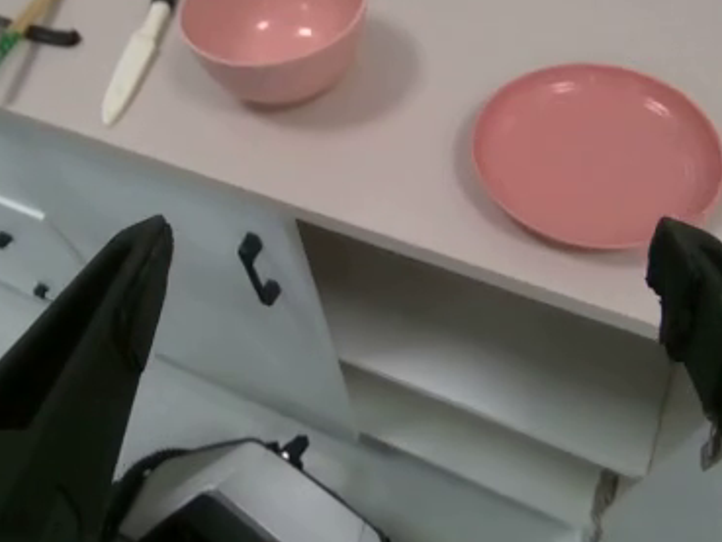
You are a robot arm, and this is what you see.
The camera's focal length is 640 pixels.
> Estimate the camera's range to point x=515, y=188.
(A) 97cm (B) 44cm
(B) 44cm
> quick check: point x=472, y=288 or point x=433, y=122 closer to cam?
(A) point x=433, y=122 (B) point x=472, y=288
(A) point x=433, y=122
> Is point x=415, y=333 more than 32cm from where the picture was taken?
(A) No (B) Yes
(B) Yes
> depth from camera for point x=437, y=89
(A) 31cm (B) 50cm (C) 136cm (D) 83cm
(B) 50cm
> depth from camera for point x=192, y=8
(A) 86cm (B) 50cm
(B) 50cm
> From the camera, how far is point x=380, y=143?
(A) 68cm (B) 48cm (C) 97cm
(B) 48cm
